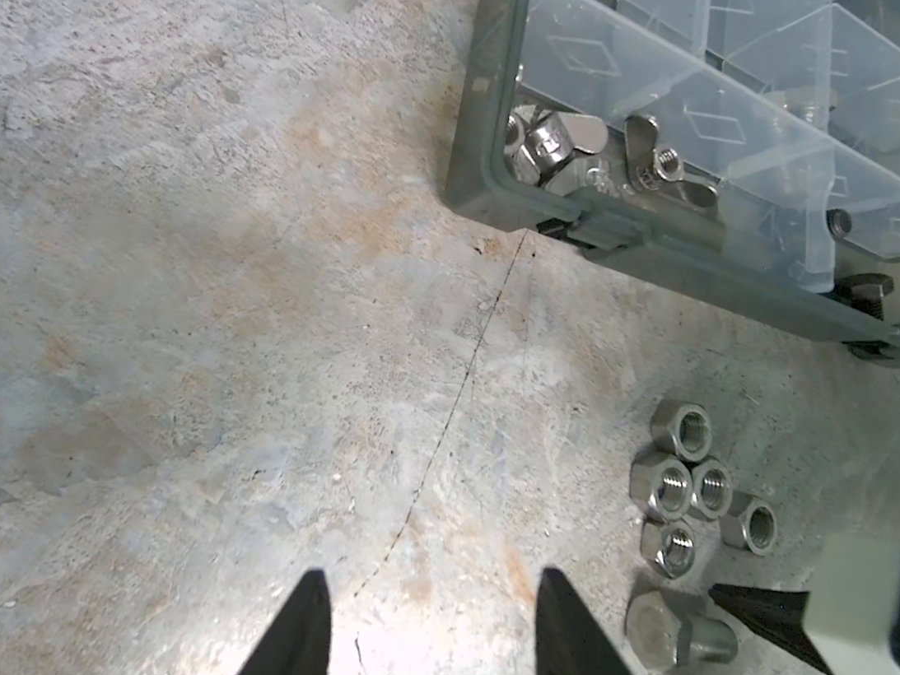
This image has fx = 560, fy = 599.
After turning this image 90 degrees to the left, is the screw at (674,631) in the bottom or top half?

Top.

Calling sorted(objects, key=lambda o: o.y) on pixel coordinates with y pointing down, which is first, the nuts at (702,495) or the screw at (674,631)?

The nuts.

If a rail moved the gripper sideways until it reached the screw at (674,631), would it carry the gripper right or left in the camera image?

Right.

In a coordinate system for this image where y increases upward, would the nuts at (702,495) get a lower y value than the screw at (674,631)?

No.

